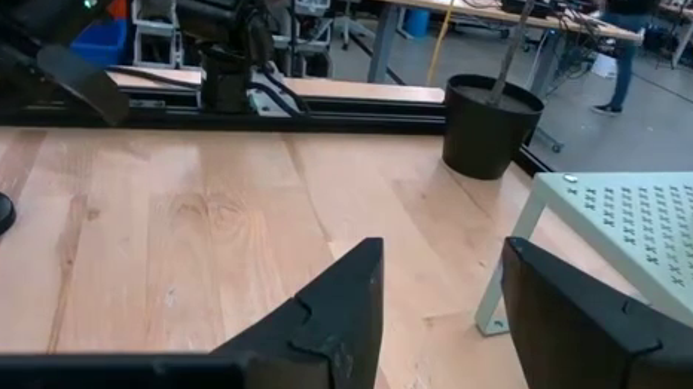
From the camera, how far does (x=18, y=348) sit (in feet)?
0.970

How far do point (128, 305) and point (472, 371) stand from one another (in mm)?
232

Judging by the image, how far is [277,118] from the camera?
1.868 feet

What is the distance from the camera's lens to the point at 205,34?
1.661 feet

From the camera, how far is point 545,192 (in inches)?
11.38

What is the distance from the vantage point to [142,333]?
316 mm

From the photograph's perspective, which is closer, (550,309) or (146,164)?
(550,309)

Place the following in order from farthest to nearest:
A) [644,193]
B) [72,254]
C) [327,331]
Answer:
[72,254] > [644,193] > [327,331]

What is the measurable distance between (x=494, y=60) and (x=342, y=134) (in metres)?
4.180

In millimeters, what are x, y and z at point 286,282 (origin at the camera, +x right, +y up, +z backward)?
(-44, -66, -372)

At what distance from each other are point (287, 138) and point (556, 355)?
0.509m

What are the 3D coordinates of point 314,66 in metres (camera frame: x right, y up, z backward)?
(-0.145, 0.602, -2.258)

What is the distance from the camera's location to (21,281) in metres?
0.336

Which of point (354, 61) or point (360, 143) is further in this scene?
point (354, 61)

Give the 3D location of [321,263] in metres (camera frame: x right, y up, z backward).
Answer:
(-0.019, -0.056, -0.395)

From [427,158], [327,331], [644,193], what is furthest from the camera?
[427,158]

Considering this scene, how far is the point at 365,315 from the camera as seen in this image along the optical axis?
79mm

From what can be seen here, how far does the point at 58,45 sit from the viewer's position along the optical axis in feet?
1.019

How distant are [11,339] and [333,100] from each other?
43.4cm

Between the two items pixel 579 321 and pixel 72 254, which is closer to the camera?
pixel 579 321

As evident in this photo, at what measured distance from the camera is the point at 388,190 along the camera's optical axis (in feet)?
1.659

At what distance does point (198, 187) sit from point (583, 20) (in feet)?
9.251

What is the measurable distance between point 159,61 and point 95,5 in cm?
204.0
